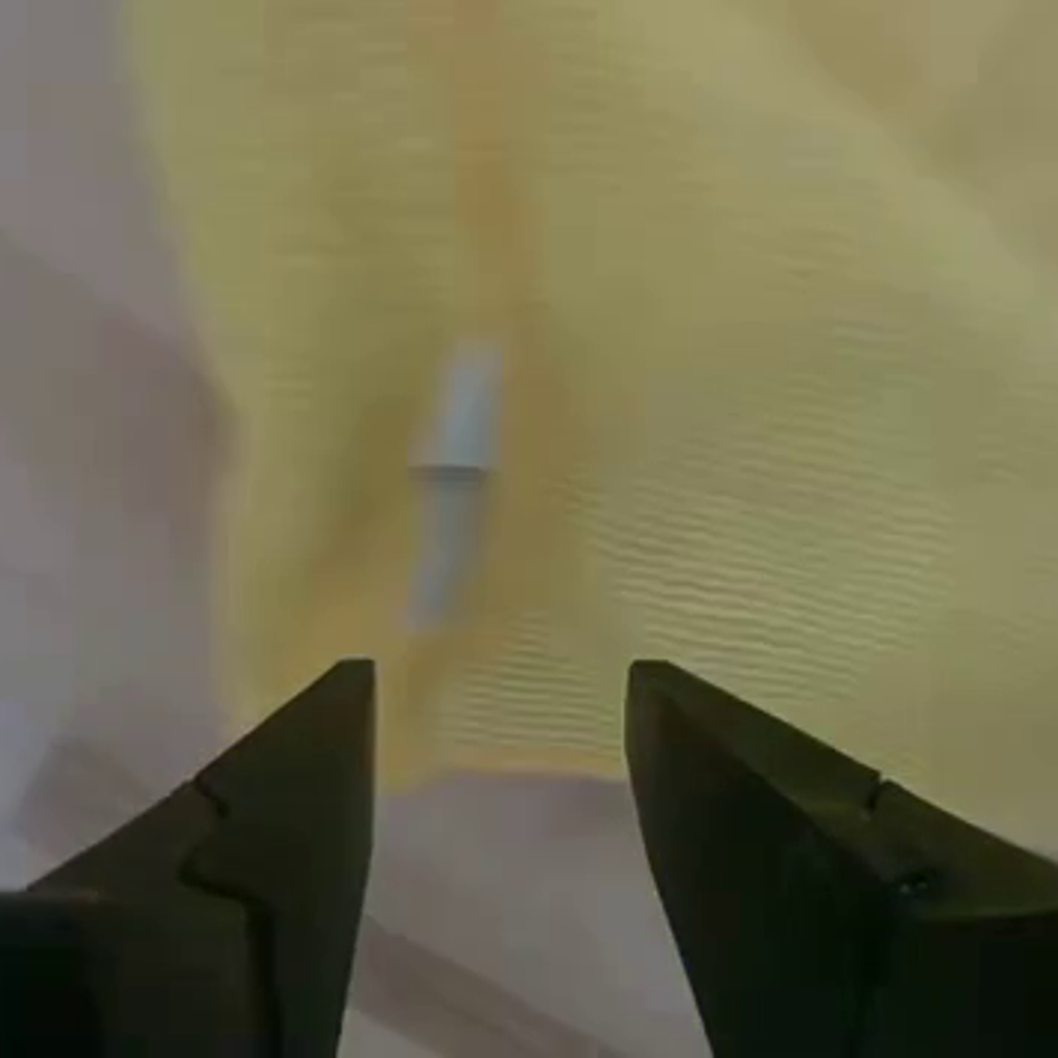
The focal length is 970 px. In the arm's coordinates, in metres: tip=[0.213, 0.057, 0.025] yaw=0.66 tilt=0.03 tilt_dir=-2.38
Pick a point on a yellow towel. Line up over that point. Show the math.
Yellow towel: at (887, 251)
Where the gripper would land: (492, 556)
Offset right in the picture ≈ 0.052 m
Offset up in the picture ≈ 0.046 m
Picture right, in the arm's axes = (cos(yaw), sin(yaw)) = (cos(0.66), sin(0.66)) = (0.790, 0.613)
Picture up, in the arm's axes = (-sin(yaw), cos(yaw)) = (-0.613, 0.790)
Move = offset right × picture right + offset up × picture up = 0.052 × (0.790, 0.613) + 0.046 × (-0.613, 0.790) = (0.013, 0.068) m
Target = tip + move = (0.213, 0.057) + (0.013, 0.068) = (0.226, 0.125) m
Length of the move = √(0.013² + 0.068²) = 0.069 m
Lined up before the move (within 0.02 m)? 0.069 ≥ 0.02, so no
